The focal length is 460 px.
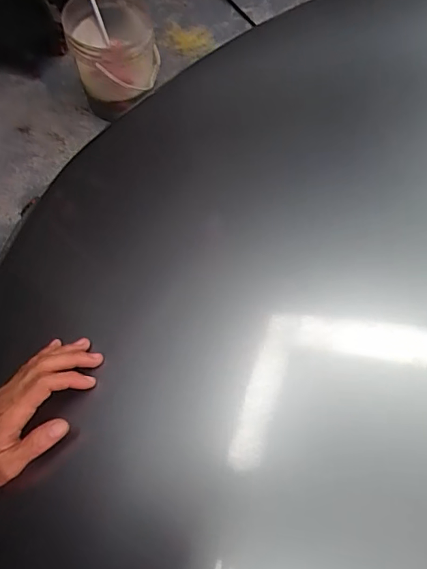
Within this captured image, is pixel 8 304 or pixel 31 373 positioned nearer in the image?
pixel 31 373

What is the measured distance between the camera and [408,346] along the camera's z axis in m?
1.56

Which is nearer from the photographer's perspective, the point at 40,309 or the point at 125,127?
the point at 125,127

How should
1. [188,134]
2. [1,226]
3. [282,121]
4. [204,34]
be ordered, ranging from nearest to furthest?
[282,121]
[188,134]
[1,226]
[204,34]

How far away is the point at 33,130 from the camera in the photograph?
1861 millimetres

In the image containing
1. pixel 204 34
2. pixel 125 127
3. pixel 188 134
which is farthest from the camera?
pixel 204 34

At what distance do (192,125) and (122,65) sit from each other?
604 millimetres

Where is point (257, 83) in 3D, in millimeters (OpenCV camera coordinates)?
(88, -402, 903)

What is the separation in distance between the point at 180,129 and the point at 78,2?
0.82m

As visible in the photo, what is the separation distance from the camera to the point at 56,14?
1.95 metres

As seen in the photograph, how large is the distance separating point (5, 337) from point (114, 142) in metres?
0.74

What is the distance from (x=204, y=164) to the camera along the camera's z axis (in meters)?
1.22

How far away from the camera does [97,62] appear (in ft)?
5.12

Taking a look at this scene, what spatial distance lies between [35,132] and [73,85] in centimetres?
25.5

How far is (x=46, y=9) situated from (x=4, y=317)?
1.29 metres

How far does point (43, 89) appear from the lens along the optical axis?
75.21 inches

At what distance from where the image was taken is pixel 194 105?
1098 mm

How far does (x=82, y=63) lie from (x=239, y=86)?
0.92 m

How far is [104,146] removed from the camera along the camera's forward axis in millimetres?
1407

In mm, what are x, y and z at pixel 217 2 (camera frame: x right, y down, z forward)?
(18, -1341, 2140)

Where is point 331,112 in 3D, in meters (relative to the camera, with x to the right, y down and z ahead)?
(0.241, -0.350, 0.920)

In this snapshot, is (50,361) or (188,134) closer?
(50,361)

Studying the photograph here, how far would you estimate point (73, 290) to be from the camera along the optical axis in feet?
5.24
